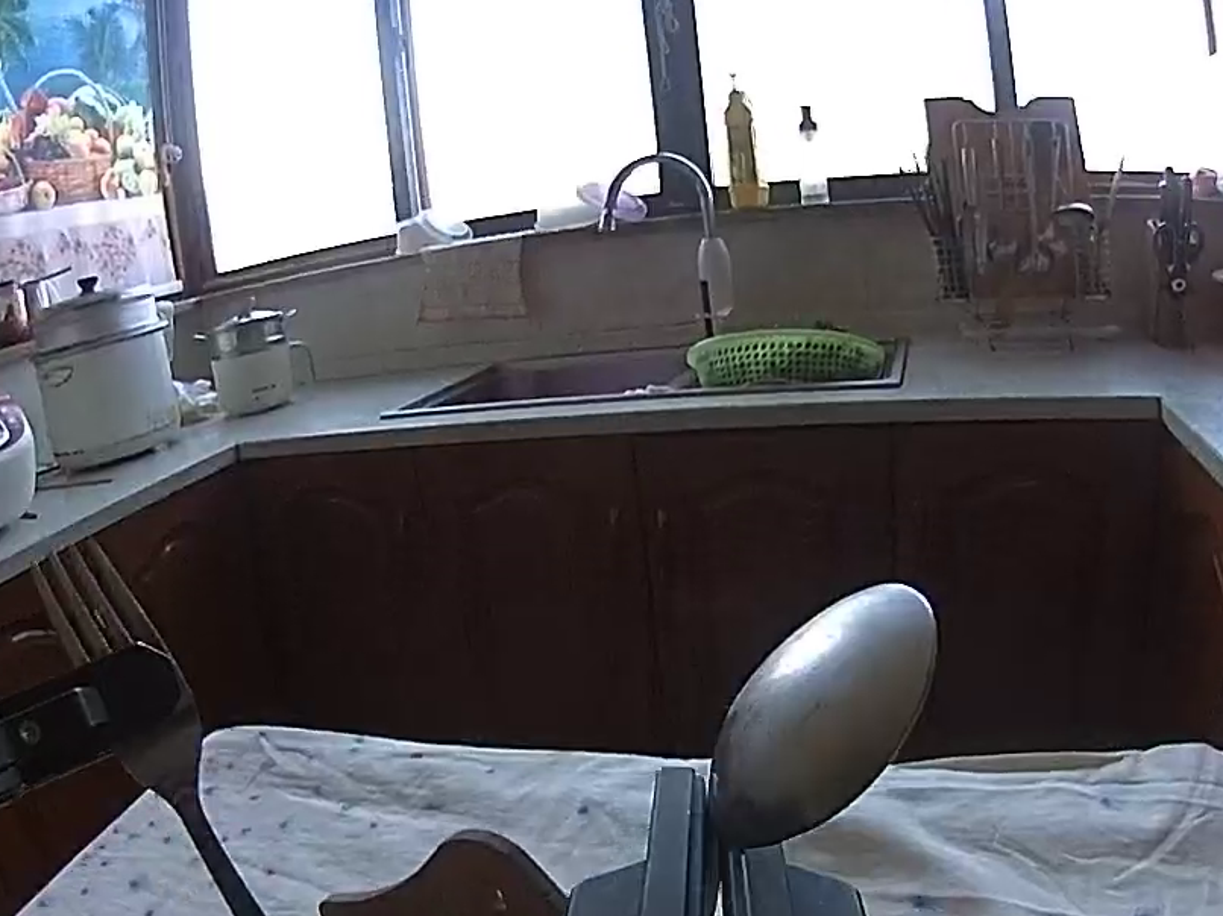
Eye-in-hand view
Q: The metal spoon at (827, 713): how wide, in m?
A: 0.020 meters.
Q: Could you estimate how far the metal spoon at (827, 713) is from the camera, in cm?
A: 11.0 centimeters.
